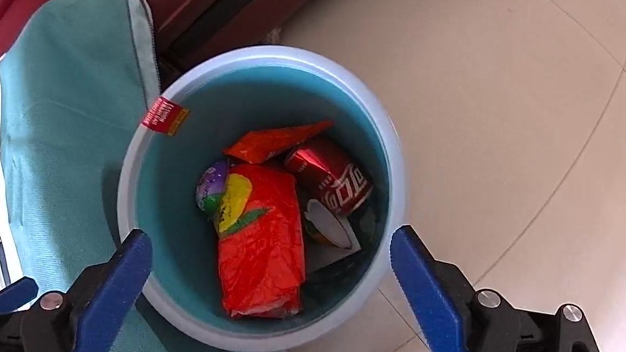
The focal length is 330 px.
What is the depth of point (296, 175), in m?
0.366
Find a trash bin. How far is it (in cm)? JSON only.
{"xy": [189, 321], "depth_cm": 21.6}
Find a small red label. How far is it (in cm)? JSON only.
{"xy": [165, 118], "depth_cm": 28.7}
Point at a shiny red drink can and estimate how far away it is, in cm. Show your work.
Location: (331, 188)
Endpoints: (302, 145), (358, 207)
Span in the image = sqrt((358 - 302)^2 + (207 - 145)^2) = 84 px
Actual span ≈ 9.1 cm
Distance from the camera = focal length * actual span / span in the image = 330 * 9.1 / 84 = 35.8 cm
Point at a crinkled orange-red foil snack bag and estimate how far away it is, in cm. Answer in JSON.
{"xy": [263, 255], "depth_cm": 25.5}
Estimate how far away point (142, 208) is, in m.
0.278
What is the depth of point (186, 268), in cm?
29.2
